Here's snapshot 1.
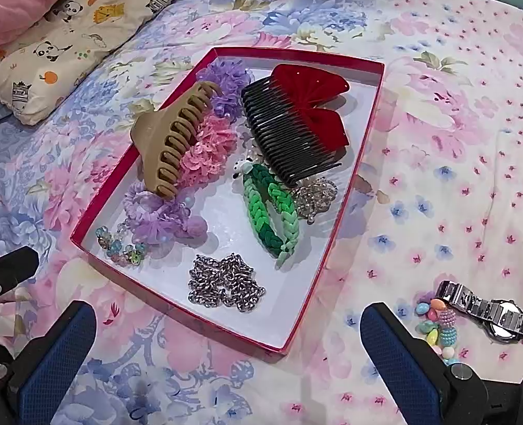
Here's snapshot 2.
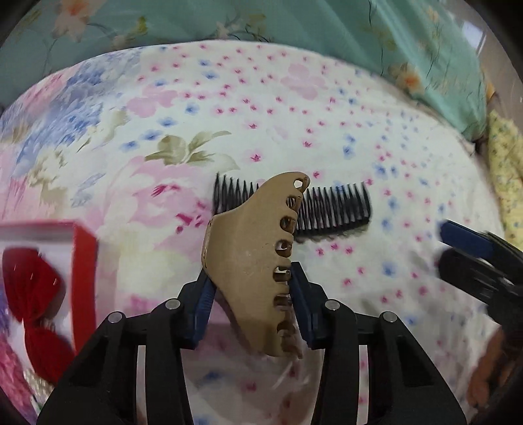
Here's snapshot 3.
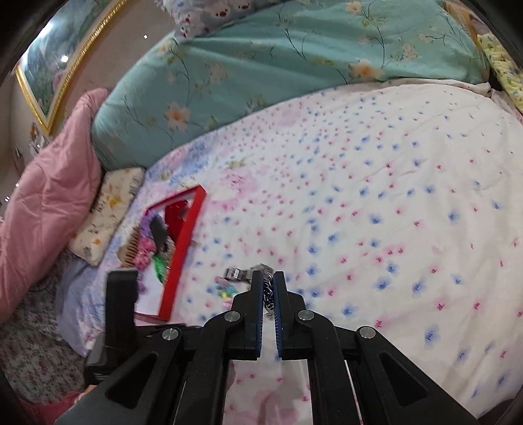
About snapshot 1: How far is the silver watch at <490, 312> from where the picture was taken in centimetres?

18.3 centimetres

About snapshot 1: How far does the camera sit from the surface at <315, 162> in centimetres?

23.0 centimetres

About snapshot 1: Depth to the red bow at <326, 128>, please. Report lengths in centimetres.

27.3 centimetres

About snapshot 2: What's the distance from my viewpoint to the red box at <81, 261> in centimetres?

8.7 centimetres

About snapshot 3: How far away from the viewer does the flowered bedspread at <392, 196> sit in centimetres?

20.7 centimetres

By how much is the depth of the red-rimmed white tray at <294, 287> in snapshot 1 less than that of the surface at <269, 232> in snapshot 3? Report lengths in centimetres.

5.8 centimetres

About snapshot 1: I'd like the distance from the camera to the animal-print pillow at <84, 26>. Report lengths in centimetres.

48.2 centimetres

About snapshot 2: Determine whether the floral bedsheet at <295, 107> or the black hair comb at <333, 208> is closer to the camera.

the black hair comb

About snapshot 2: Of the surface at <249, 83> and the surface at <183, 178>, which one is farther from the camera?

the surface at <249, 83>

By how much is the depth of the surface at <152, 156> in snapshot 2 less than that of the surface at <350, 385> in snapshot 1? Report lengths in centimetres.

3.6 centimetres

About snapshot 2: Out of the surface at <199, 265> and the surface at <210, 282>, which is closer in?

the surface at <210, 282>

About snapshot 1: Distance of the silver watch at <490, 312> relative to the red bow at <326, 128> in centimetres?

20.5 centimetres

